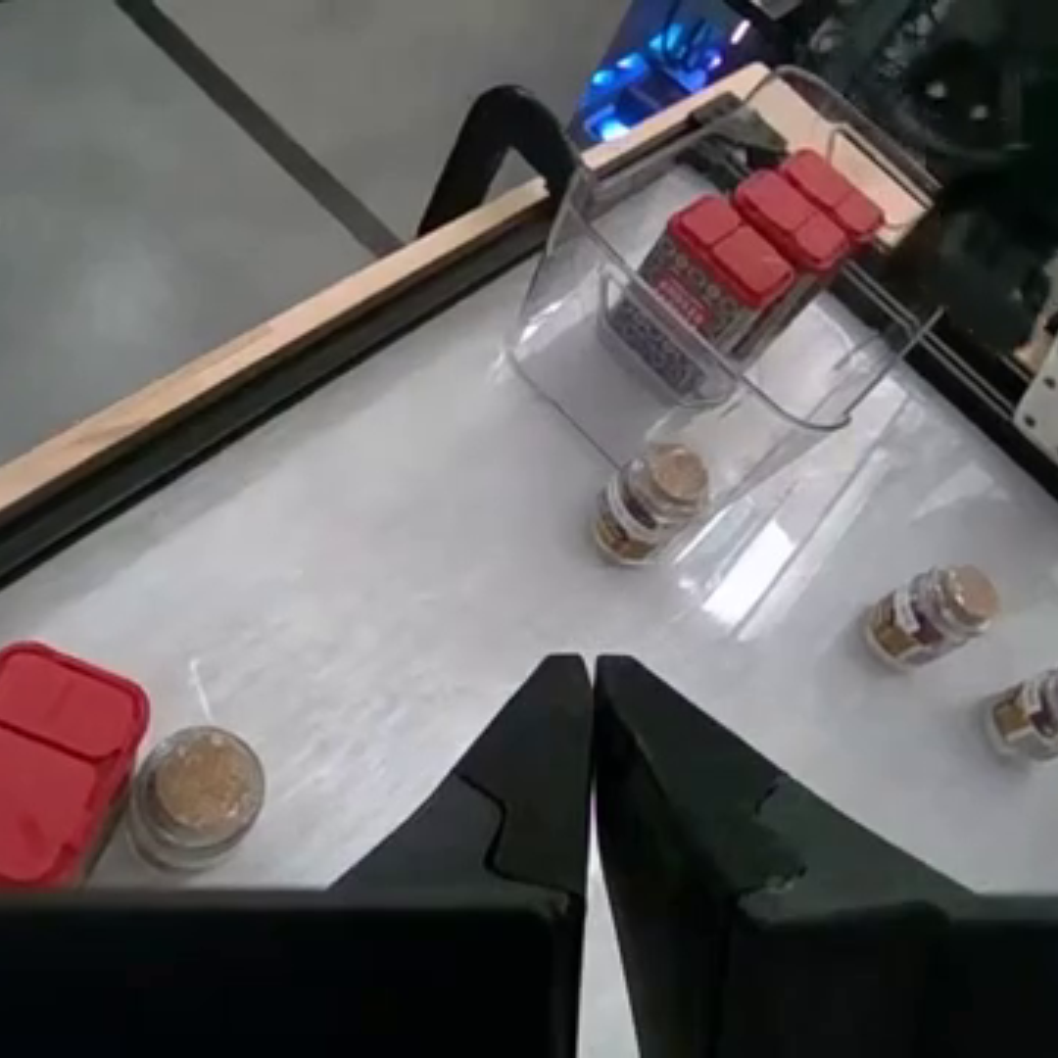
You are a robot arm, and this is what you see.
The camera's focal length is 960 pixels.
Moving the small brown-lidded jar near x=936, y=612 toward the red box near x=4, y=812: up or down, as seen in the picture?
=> down
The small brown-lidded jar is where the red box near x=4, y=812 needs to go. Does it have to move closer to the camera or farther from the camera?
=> farther
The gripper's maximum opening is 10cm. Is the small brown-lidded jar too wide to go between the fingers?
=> no
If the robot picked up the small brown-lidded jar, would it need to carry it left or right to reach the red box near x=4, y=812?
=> left
